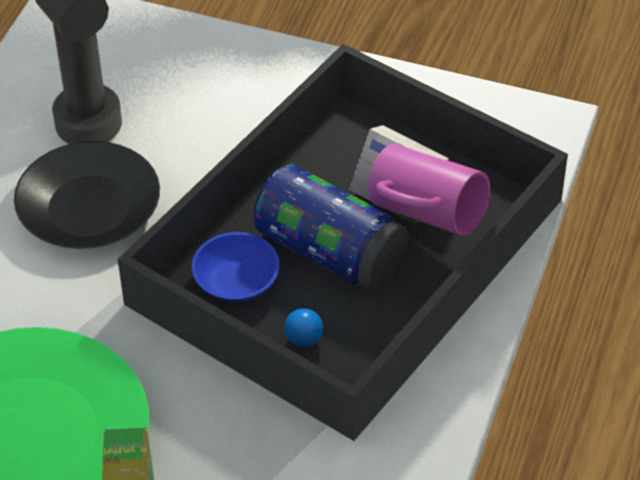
### Depth to the mug near (429, 189), please. (Unit: feet) Answer in a sentence.
It's roughly 6.1 feet from the lens.

### Length of the straight line joining the ball near (303, 328) and the mug near (429, 189)? (Unit: feet) Tell me briefly.
Close to 0.6 feet.

### Is the gap between the camera and the ball near (303, 328) smaller than 8 feet?
yes

### what's the real distance the jar near (330, 227) to the plate near (86, 194)
(Unit: feet) Tell me briefly.
Looks like 1.0 feet.

### I need the actual distance from point (252, 227) to point (349, 28), not the on-screen one. (Unit: feet) Tell me briefly.
Roughly 4.8 feet in a straight line.

